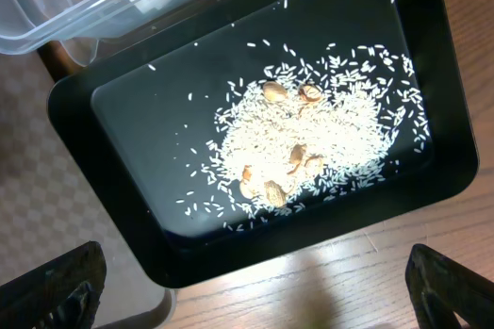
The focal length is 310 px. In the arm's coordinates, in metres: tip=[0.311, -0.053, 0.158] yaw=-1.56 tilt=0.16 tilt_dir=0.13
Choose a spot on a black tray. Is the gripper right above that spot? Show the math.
Black tray: pixel (115, 122)
Spot straight below the gripper: (256, 146)
Offset right in the picture ≈ -0.118 m
Offset up in the picture ≈ 0.018 m
Picture right, in the arm's axes = (cos(yaw), sin(yaw)) = (cos(-1.56), sin(-1.56)) = (0.011, -1.000)
Picture up, in the arm's axes = (-sin(yaw), cos(yaw)) = (1.000, 0.011)
Move = offset right * picture right + offset up * picture up = -0.118 * (0.011, -1.000) + 0.018 * (1.000, 0.011) = (0.017, 0.118) m
New position = tip + move = (0.311, -0.053) + (0.017, 0.118) = (0.328, 0.065) m
Length of the move = sqrt(0.017^2 + 0.118^2) = 0.119 m
Lined up (within 0.02 m)? 0.119 >= 0.02, so no
